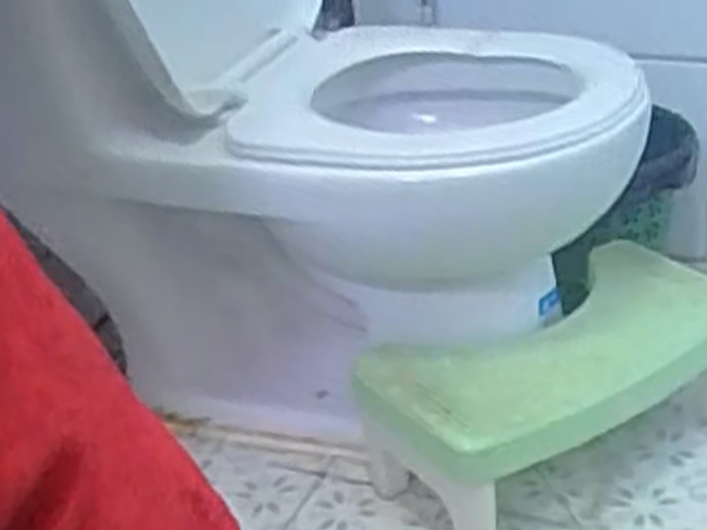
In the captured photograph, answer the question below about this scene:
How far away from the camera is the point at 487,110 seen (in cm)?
132.4

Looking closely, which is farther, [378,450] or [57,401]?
[378,450]

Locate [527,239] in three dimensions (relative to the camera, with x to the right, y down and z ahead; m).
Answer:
(0.167, -0.024, 1.063)

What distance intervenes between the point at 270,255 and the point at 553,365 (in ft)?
1.309

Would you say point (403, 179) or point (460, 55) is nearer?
point (403, 179)

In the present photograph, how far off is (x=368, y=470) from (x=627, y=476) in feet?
0.965

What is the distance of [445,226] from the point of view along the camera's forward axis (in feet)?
3.526

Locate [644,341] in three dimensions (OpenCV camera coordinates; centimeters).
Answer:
(30.2, 8.0, 114.6)

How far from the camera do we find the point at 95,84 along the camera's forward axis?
1185 millimetres

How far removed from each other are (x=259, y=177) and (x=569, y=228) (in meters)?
0.317

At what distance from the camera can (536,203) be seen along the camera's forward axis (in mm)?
1046

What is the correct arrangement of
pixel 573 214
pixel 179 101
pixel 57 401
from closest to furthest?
1. pixel 57 401
2. pixel 573 214
3. pixel 179 101

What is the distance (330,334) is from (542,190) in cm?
44.8

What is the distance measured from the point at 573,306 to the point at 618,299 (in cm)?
5.5

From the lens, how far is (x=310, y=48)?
140.7 cm

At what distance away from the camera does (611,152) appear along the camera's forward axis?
1.023 meters

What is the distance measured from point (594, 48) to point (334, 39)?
0.361 meters

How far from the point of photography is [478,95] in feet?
4.349

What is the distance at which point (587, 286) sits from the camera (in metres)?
1.251

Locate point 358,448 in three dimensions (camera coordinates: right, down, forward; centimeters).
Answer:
(0.6, 21.3, 129.9)

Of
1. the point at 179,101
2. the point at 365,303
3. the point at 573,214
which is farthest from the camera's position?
the point at 365,303

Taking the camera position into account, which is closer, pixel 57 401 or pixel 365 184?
pixel 57 401

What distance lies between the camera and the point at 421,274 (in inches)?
44.59
